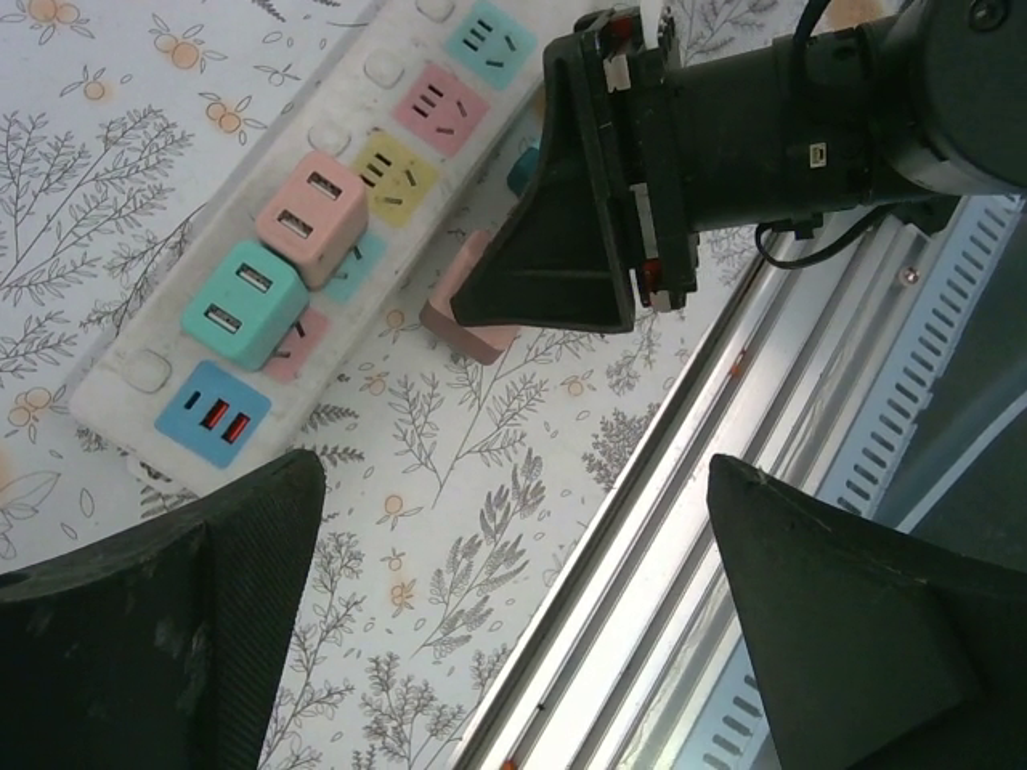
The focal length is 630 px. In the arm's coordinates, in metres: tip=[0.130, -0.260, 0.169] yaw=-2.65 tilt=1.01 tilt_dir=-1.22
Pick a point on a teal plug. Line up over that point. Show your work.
Teal plug: at (251, 300)
Spot straight below the gripper: (444, 464)
Gap right in the image ≈ -0.076 m
Gap up in the image ≈ 0.057 m
Image right, in the arm's axes = (cos(yaw), sin(yaw)) = (cos(-2.65), sin(-2.65)) = (-0.882, -0.472)
Image up, in the arm's axes = (-sin(yaw), cos(yaw)) = (0.472, -0.882)
Move = gap right · image right + gap up · image up = -0.076 · (-0.882, -0.472) + 0.057 · (0.472, -0.882) = (0.094, -0.014) m
Goal = tip + move = (0.130, -0.260) + (0.094, -0.014) = (0.224, -0.274) m
Length of the move = √(0.094² + (-0.014)²) = 0.095 m
Lined up before moving (within 0.02 m)? 0.095 ≥ 0.02, so no
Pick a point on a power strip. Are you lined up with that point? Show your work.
Power strip: at (158, 392)
Spot straight below the gripper: (444, 464)
Gap right in the image ≈ -0.120 m
Gap up in the image ≈ 0.028 m
Image right, in the arm's axes = (cos(yaw), sin(yaw)) = (cos(-2.65), sin(-2.65)) = (-0.882, -0.472)
Image up, in the arm's axes = (-sin(yaw), cos(yaw)) = (0.472, -0.882)
Move = gap right · image right + gap up · image up = -0.120 · (-0.882, -0.472) + 0.028 · (0.472, -0.882) = (0.119, 0.032) m
Goal = tip + move = (0.130, -0.260) + (0.119, 0.032) = (0.249, -0.228) m
Length of the move = √(0.119² + 0.032²) = 0.123 m
Lined up (within 0.02 m)? 0.123 ≥ 0.02, so no
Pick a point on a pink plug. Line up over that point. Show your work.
Pink plug: at (312, 223)
Spot straight below the gripper: (444, 464)
Gap right in the image ≈ -0.057 m
Gap up in the image ≈ 0.086 m
Image right, in the arm's axes = (cos(yaw), sin(yaw)) = (cos(-2.65), sin(-2.65)) = (-0.882, -0.472)
Image up, in the arm's axes = (-sin(yaw), cos(yaw)) = (0.472, -0.882)
Move = gap right · image right + gap up · image up = -0.057 · (-0.882, -0.472) + 0.086 · (0.472, -0.882) = (0.091, -0.049) m
Goal = tip + move = (0.130, -0.260) + (0.091, -0.049) = (0.221, -0.309) m
Length of the move = √(0.091² + (-0.049)²) = 0.103 m
Lined up before moving (within 0.02 m)? 0.103 ≥ 0.02, so no
